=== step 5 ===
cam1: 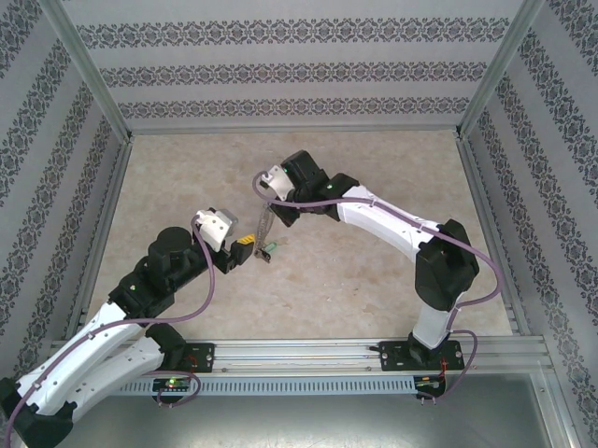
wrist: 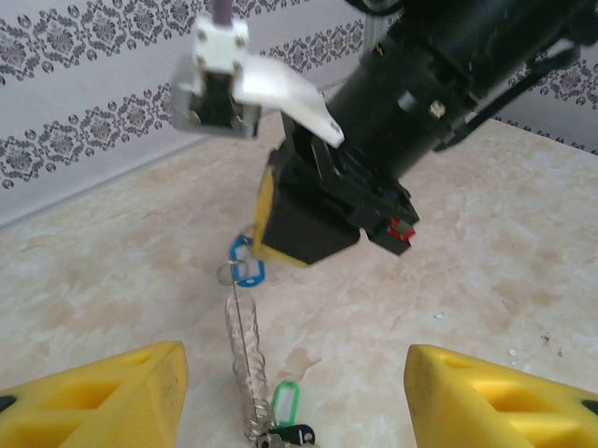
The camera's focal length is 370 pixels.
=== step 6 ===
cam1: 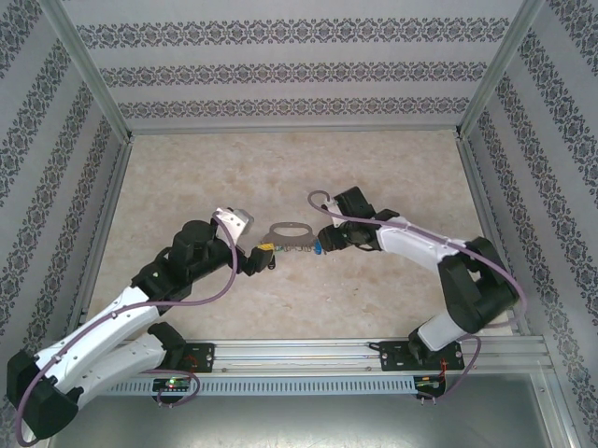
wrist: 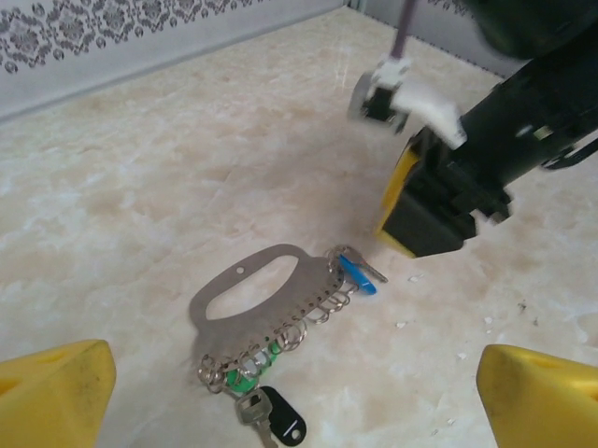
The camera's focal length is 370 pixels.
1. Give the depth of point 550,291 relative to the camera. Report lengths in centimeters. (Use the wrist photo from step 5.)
Roughly 40.3 cm
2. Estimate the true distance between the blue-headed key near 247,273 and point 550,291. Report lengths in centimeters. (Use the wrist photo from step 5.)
Roughly 35.3 cm
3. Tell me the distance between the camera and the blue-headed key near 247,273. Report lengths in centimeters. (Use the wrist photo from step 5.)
Roughly 25.5 cm
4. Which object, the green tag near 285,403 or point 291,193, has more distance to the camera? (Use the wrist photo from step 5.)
The green tag near 285,403
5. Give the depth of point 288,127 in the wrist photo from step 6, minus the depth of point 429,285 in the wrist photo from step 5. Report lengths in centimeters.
7.4 cm
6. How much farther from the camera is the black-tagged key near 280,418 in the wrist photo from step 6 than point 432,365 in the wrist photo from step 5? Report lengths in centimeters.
18.8 cm
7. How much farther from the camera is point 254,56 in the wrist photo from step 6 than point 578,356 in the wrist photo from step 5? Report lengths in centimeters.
26.1 cm
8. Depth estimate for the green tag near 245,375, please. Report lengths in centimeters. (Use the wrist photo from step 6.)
Roughly 28.8 cm
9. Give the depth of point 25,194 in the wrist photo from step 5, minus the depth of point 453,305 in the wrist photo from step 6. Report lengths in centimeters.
21.3 cm
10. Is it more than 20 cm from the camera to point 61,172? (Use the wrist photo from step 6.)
Yes
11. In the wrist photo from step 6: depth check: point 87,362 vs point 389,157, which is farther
Point 389,157
